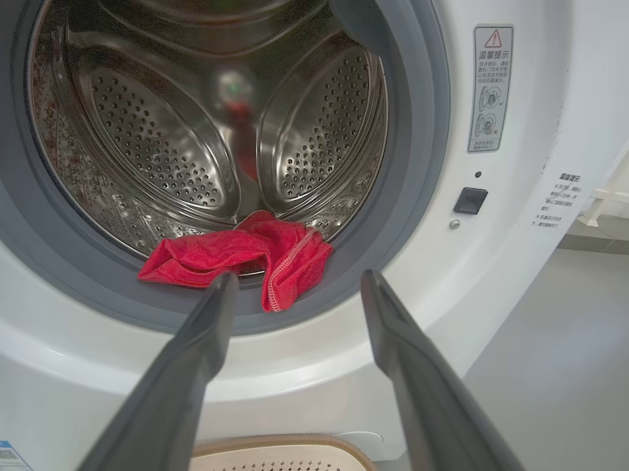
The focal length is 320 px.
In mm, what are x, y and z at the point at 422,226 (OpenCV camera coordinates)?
(96, -8, 287)

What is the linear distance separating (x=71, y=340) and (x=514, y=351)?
963 millimetres

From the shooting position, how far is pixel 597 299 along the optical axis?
1.14m

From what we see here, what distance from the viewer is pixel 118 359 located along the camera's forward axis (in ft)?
1.01

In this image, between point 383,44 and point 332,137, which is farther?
point 332,137

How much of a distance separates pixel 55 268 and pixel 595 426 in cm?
101.6

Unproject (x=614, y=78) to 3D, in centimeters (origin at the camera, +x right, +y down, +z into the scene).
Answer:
(20.6, -10.8, 22.2)

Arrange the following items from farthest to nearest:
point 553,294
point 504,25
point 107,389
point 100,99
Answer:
point 553,294, point 100,99, point 107,389, point 504,25

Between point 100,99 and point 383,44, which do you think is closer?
point 383,44

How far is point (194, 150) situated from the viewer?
22.97 inches

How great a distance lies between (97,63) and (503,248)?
61.4 cm

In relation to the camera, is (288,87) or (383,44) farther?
(288,87)

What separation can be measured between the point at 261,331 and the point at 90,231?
198 millimetres

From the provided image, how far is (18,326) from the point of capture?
0.27 m

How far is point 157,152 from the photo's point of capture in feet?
1.88

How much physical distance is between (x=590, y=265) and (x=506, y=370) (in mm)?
950

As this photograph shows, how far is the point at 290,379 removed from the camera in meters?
0.35

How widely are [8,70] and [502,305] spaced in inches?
18.01

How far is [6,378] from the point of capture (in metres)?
0.27

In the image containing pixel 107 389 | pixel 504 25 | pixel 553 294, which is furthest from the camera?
pixel 553 294

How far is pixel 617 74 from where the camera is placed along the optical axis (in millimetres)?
220

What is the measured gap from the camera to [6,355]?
0.26m

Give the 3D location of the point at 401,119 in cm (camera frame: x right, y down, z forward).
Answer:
(6.5, -8.6, 24.5)
